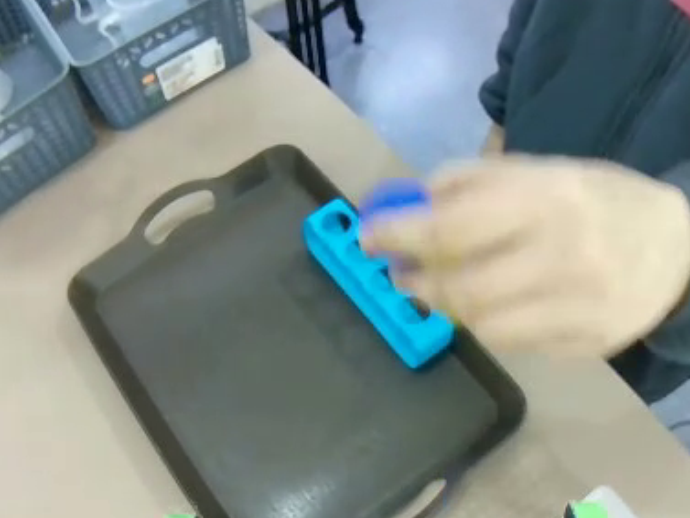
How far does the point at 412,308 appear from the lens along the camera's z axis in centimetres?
56.7

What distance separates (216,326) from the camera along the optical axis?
0.631 m

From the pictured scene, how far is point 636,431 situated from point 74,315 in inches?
22.35

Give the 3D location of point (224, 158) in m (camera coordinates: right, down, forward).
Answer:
(-0.137, -0.115, 0.743)

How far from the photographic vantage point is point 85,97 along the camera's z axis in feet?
2.586

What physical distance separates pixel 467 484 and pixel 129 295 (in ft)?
1.248

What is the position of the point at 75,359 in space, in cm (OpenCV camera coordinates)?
(-27.3, 9.6, 62.9)

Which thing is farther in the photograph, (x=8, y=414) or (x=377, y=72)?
(x=377, y=72)

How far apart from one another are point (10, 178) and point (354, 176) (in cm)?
39.9

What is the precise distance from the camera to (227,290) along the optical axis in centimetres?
65.0

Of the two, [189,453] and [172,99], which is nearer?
[189,453]

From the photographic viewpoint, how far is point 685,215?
271 mm

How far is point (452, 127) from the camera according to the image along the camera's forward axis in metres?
1.933

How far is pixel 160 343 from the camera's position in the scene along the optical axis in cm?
62.7

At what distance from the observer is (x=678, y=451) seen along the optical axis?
53.6cm

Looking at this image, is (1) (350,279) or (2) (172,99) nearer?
(1) (350,279)

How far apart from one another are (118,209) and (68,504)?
12.84 inches

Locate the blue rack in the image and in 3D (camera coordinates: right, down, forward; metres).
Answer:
(374,306), at (0.026, 0.042, 0.587)
